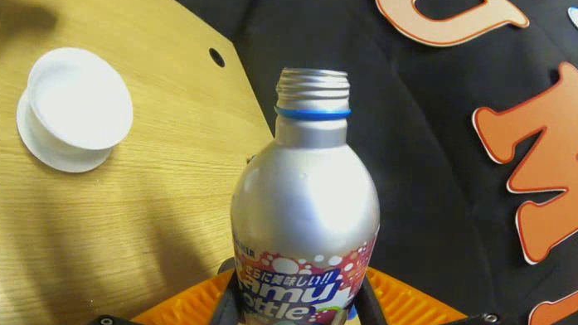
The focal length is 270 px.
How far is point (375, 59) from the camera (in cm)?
47.0
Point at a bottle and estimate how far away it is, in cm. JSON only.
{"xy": [306, 212], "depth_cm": 8.6}
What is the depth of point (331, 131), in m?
0.092
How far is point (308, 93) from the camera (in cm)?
8.8
